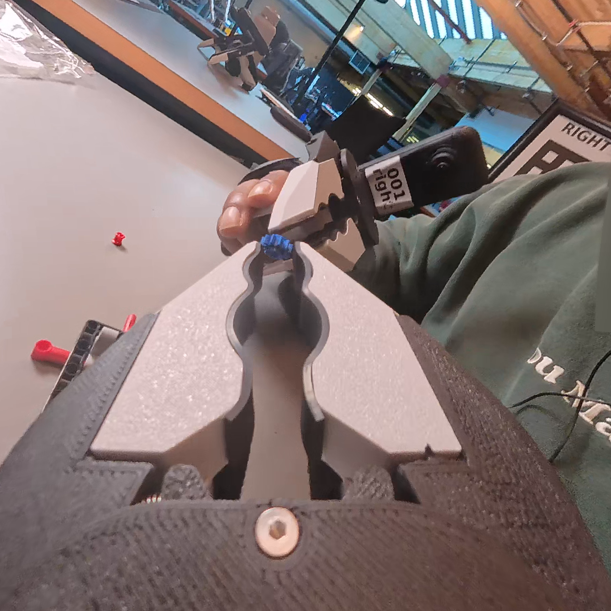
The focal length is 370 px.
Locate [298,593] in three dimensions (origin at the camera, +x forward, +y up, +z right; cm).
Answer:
(4.7, -3.4, -0.1)

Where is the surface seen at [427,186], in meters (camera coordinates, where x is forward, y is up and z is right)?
(0.266, 0.088, 0.087)

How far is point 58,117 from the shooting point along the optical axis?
348 millimetres

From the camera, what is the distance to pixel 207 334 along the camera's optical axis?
8.8 cm

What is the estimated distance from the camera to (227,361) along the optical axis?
0.082 m

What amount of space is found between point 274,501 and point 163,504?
1.6 cm

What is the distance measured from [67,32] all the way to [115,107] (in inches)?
6.95

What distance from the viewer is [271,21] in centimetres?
128.2

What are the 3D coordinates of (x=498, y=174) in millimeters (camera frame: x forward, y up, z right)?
(833, 298, 426)

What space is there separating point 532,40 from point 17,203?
19.812ft

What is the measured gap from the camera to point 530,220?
0.357m

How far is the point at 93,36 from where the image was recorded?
49.7cm

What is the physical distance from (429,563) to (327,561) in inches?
0.52

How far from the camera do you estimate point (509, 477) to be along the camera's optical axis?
2.58 inches

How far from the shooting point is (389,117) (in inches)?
44.54

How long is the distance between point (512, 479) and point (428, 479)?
0.54 inches

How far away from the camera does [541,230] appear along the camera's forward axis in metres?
0.325

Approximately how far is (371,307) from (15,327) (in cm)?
18.0
